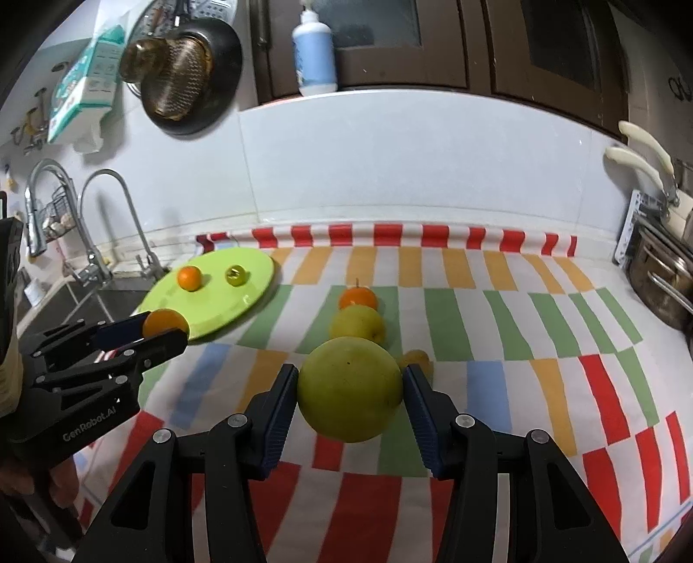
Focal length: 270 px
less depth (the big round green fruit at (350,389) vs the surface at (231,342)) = big round green fruit at (350,389)
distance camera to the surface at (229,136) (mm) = 347
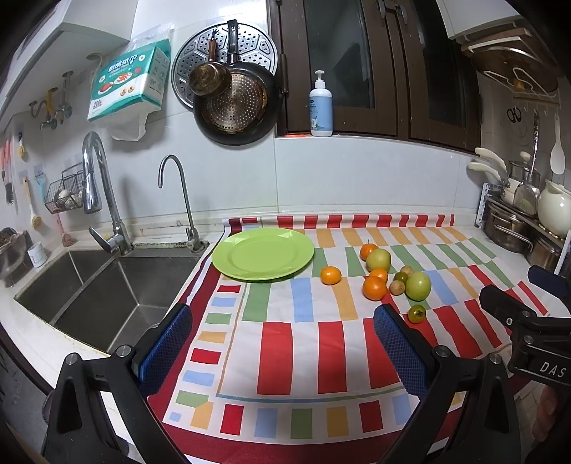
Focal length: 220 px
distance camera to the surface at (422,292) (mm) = 300
